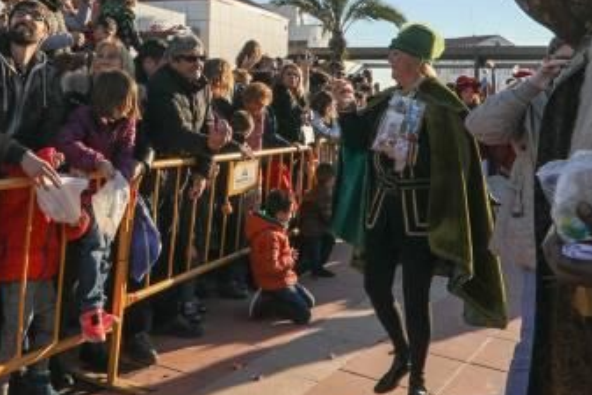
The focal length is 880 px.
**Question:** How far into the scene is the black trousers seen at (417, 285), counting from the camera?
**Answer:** 369 cm

